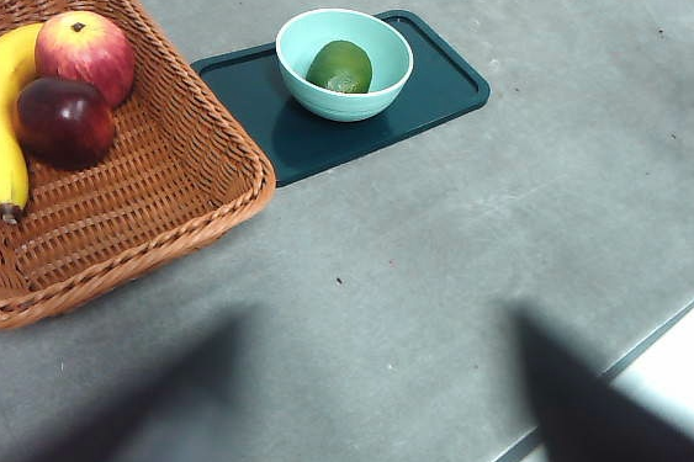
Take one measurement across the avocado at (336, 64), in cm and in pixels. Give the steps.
True span: about 5.5 cm
Edge pixels: (314, 57), (371, 77)
Span in pixels = sqrt((371 - 314)^2 + (77 - 57)^2) = 60 px
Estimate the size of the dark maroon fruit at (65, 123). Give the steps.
True span: about 6.4 cm
Edge pixels: (65, 79), (65, 168)
Span in pixels = 168 - 79 = 89 px
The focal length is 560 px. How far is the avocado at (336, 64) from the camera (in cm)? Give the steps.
Distance from the camera = focal length * true span / span in pixels = 560 * 5.5 / 60 = 51.3 cm
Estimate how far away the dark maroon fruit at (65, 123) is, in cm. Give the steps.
Distance from the camera = focal length * true span / span in pixels = 560 * 6.4 / 89 = 40.3 cm
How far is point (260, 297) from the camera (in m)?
0.392
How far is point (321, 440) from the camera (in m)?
0.339
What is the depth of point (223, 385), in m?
0.105
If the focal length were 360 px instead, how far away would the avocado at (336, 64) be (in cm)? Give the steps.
Distance from the camera = focal length * true span / span in pixels = 360 * 5.5 / 60 = 33.0 cm
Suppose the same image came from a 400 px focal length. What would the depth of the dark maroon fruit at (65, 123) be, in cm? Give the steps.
Distance from the camera = focal length * true span / span in pixels = 400 * 6.4 / 89 = 28.8 cm
